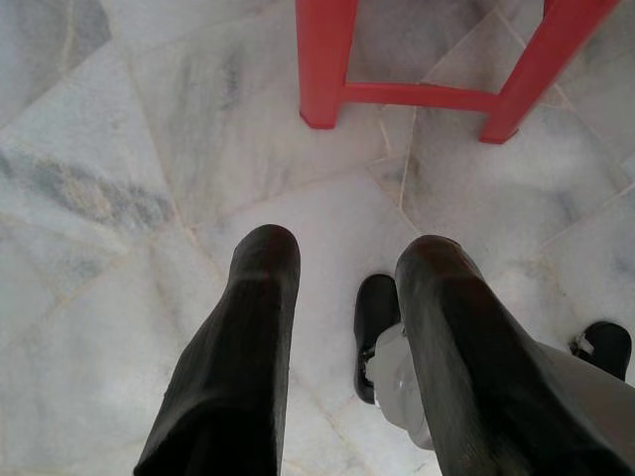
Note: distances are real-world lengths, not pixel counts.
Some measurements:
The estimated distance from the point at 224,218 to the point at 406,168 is 30.9 cm.
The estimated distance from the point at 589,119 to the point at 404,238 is 35.3 cm.
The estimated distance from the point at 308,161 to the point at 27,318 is 55.5 cm.
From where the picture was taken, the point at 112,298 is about 67.9 cm away.
